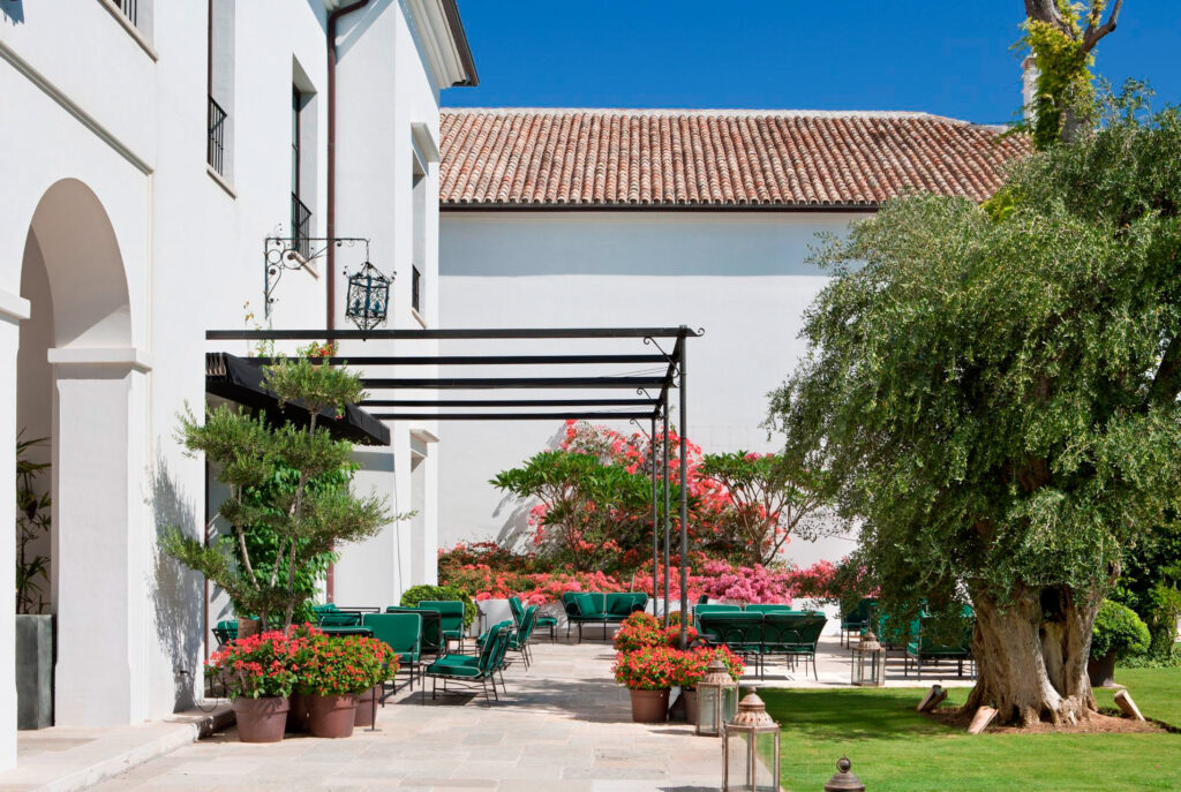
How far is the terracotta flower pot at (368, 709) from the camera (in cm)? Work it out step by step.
Opposite edges: (376, 685), (371, 729)
Physical size ~ 39.2 cm
Size in pixels = sqrt((376 - 371)**2 + (729 - 685)**2) = 44 px
Focal length ~ 1250 px
Depth = focal length * physical size / size in pixels = 1250 * 39.2 / 44 = 1113.6 cm
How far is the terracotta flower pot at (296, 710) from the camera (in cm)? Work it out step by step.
Opposite edges: (299, 693), (295, 732)
Physical size ~ 33.7 cm
Size in pixels = sqrt((299 - 295)**2 + (732 - 693)**2) = 39 px
Depth = focal length * physical size / size in pixels = 1250 * 33.7 / 39 = 1080.1 cm
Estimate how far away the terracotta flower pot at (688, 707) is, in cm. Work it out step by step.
Opposite edges: (689, 689), (694, 726)
Physical size ~ 35.8 cm
Size in pixels = sqrt((694 - 689)**2 + (726 - 689)**2) = 37 px
Depth = focal length * physical size / size in pixels = 1250 * 35.8 / 37 = 1209.5 cm
